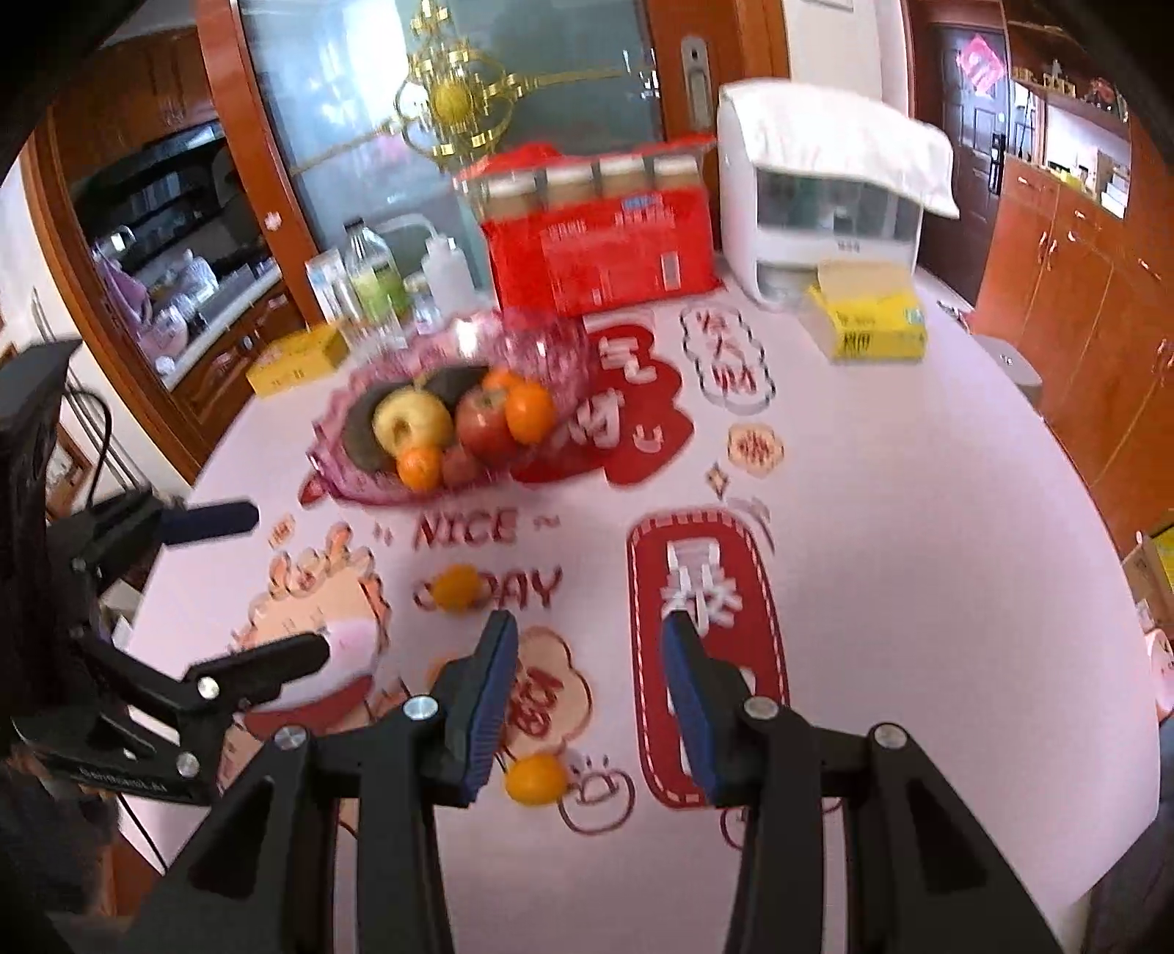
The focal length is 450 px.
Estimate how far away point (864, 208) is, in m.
0.370
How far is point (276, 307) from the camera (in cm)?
137.1
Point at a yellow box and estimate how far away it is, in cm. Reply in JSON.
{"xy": [303, 356], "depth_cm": 55.0}
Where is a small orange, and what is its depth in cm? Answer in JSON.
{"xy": [532, 412], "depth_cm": 30.9}
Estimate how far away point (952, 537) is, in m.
0.273
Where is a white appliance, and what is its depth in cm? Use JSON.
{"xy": [825, 173], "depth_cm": 31.8}
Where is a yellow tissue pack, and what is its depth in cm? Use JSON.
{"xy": [866, 316], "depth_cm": 38.5}
